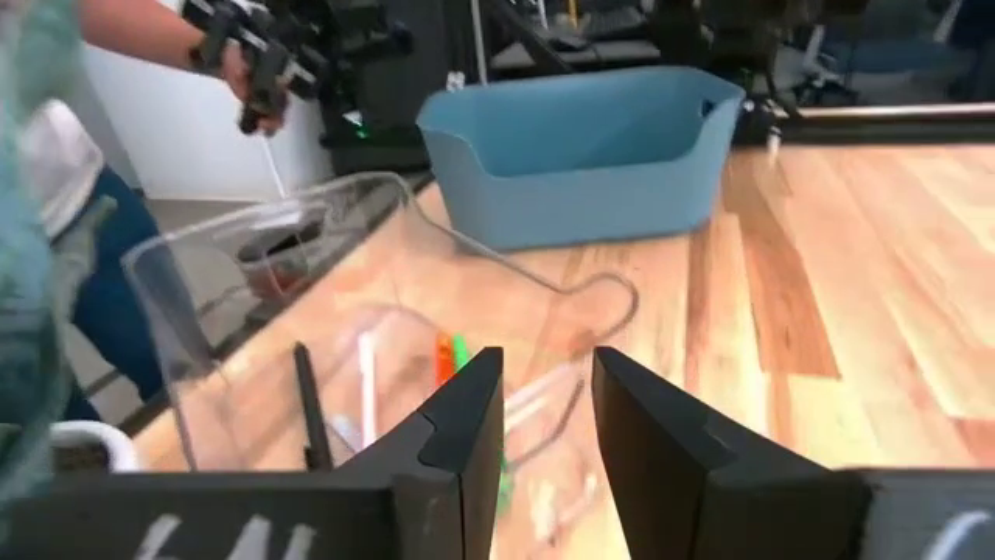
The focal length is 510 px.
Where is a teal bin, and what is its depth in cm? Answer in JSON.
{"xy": [579, 156], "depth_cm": 56.9}
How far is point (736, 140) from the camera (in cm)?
66.2
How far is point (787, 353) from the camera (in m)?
0.317
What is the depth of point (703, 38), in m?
0.601
